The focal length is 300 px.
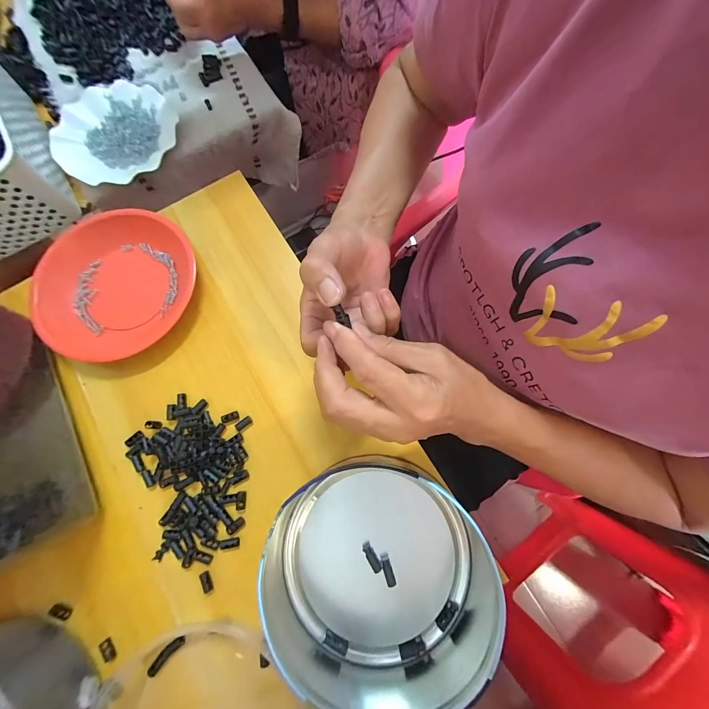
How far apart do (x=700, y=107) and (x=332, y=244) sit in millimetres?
186

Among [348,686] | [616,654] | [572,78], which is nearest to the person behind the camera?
[572,78]

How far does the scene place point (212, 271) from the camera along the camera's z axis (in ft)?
1.284

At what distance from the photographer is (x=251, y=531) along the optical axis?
313mm

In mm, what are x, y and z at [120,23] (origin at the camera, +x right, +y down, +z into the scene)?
(-408, -576, 524)

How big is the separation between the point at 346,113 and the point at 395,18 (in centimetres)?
15.9

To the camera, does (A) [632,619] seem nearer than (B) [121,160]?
No

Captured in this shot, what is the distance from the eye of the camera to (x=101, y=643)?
0.295 metres

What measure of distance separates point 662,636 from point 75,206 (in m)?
1.408

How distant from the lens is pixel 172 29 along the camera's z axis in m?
0.534

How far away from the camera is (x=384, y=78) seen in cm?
31.8

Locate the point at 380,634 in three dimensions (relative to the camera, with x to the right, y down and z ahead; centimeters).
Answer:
(2.6, 27.3, 29.4)

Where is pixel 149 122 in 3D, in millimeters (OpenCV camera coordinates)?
(-324, -367, 475)

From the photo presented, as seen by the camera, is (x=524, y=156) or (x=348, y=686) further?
(x=348, y=686)

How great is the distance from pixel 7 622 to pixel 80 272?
38.1 centimetres

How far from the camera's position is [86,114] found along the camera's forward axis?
1.565 ft

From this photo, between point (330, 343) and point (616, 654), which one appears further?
point (616, 654)

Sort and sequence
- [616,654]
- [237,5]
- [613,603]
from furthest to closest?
[613,603]
[616,654]
[237,5]

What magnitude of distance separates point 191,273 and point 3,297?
24.2 centimetres

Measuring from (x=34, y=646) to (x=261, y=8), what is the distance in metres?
0.814

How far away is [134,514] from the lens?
0.322 meters

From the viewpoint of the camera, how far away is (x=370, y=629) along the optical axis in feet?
0.985

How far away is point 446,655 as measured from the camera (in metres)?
0.280
